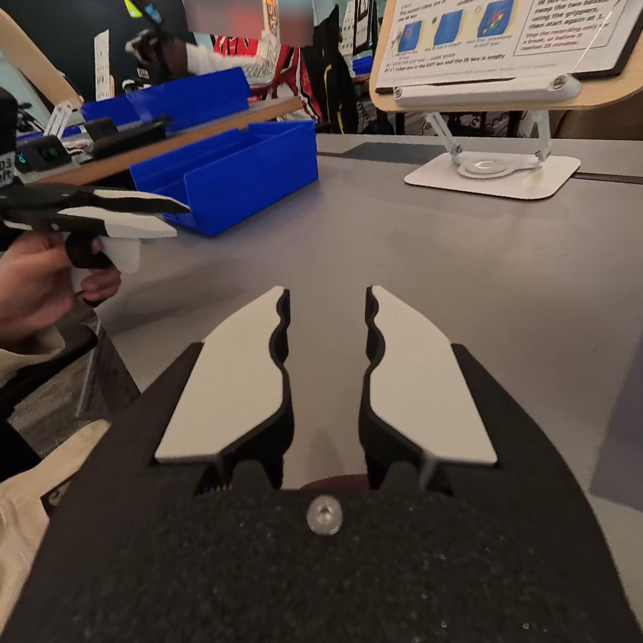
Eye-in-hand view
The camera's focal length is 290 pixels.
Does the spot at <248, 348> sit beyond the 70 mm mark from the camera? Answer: Yes
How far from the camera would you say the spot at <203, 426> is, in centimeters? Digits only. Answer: 6.9
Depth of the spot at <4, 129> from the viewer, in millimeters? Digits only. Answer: 246
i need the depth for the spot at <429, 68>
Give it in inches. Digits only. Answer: 14.6
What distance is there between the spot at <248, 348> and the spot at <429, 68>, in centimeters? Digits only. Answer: 47.1
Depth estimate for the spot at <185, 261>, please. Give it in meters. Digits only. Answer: 0.439
